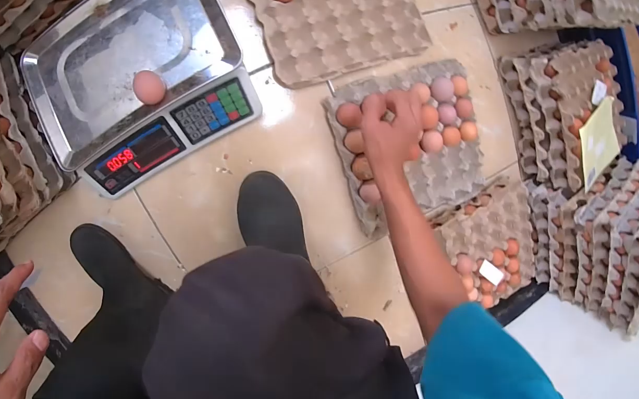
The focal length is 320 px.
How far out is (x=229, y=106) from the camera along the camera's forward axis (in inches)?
18.85

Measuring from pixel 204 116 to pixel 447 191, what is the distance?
49.4 centimetres

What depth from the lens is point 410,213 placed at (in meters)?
0.430

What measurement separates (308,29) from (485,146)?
473 mm

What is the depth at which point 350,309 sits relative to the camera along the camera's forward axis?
26.92 inches

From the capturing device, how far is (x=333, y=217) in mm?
625

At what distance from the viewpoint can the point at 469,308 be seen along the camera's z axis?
32.9cm

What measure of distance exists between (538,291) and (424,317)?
0.604m

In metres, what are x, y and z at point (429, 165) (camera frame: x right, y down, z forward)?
(0.228, -0.074, 0.640)

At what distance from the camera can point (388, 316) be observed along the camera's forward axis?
2.388 feet

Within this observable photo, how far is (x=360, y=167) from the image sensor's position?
56.0 cm

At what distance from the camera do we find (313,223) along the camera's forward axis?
615 millimetres

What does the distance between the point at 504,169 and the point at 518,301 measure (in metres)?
0.389

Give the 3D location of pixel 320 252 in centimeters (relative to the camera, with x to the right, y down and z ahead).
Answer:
(0.1, 10.5, 64.1)

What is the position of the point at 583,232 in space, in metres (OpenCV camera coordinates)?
(0.577, 0.056, 0.521)

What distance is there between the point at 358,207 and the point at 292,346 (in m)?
0.457

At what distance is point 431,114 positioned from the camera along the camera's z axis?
545mm
